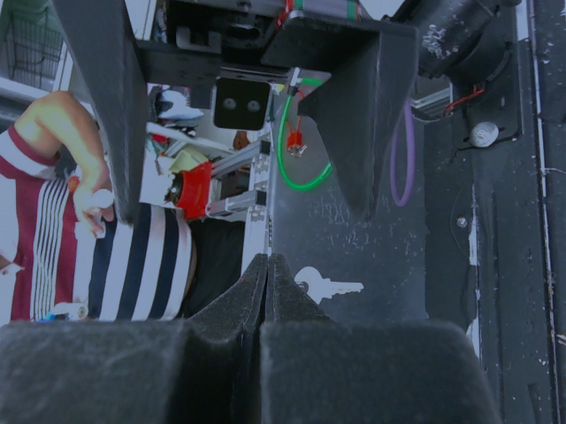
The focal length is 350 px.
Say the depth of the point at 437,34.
Estimated at 31.2 cm.

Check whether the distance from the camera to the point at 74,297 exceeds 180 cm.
no

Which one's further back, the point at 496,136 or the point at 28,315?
the point at 28,315

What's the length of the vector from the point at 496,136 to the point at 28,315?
Estimated: 94.2 cm.

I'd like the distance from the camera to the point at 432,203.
Around 43.2 cm.

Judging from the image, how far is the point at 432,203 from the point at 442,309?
Somewhere around 12.8 cm.

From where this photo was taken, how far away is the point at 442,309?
40.0 cm.

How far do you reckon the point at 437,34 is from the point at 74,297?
The distance is about 87.6 cm.

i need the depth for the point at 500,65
Looks like 37.7 cm.

